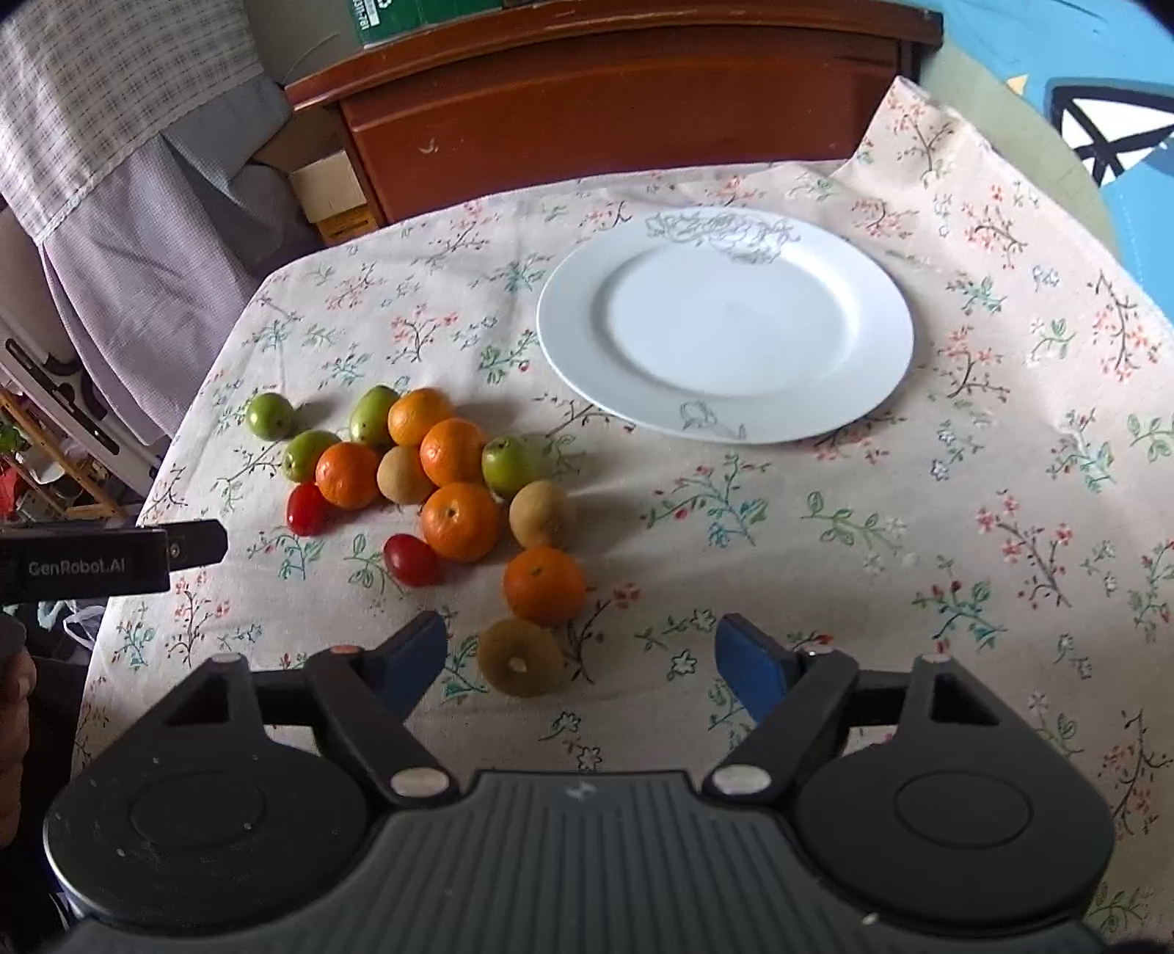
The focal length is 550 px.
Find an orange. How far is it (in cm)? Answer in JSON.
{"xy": [543, 585], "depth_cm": 18.6}
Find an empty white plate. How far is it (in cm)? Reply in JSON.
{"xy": [726, 323], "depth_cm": 27.3}
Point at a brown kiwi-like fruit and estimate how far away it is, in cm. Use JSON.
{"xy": [521, 657], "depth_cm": 17.1}
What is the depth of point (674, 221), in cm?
32.3
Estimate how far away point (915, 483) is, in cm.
20.2
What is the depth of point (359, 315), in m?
0.354
